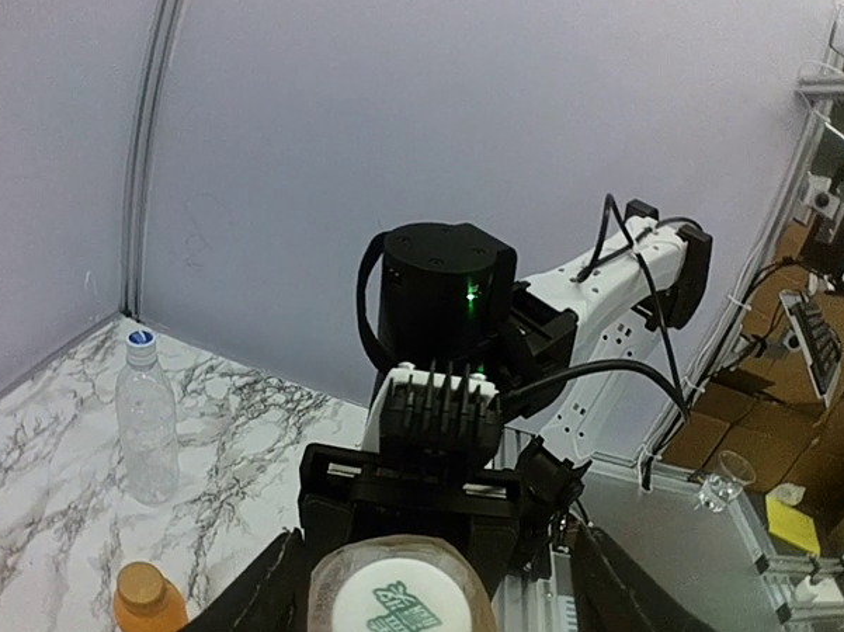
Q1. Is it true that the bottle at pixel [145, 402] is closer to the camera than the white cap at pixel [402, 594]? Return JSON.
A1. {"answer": "no"}

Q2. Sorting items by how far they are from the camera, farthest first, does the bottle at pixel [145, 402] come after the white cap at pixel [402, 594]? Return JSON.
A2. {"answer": "no"}

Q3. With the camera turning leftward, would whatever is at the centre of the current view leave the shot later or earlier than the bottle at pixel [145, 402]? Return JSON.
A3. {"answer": "earlier"}

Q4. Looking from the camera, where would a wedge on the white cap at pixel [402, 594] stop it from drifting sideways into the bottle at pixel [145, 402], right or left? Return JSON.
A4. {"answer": "left"}

